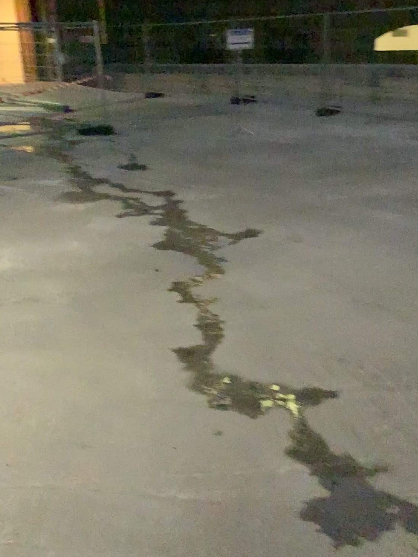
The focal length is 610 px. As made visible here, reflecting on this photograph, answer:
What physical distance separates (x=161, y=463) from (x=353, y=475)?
27.9 inches

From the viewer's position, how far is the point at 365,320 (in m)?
3.47

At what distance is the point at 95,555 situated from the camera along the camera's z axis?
73.5 inches

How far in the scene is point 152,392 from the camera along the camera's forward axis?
2783 mm

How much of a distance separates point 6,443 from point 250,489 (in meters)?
1.00

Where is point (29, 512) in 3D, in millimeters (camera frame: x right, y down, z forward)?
(-604, 789, 2046)

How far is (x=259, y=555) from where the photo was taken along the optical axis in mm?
1855

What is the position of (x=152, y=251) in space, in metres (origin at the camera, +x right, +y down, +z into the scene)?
(-0.44, -0.21, 4.77)

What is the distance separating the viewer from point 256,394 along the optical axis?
274 centimetres

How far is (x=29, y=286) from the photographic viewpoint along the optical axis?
13.4ft

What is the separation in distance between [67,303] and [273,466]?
1.99 metres

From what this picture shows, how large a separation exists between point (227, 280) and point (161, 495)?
2153 mm

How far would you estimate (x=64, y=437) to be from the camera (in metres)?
2.45

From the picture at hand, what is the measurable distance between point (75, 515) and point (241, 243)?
322cm

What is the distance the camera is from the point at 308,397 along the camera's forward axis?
8.88ft

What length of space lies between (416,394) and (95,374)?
4.90 feet

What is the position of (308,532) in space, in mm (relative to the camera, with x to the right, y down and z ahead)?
(317, 814, 1939)

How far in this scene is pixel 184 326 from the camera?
11.3 ft
